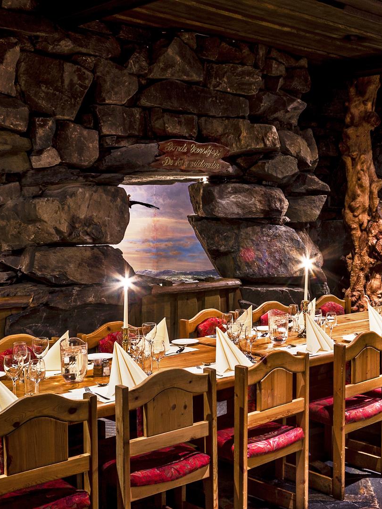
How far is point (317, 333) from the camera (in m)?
3.44
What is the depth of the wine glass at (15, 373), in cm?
265.8
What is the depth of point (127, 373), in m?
2.65
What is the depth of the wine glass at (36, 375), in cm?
261.7
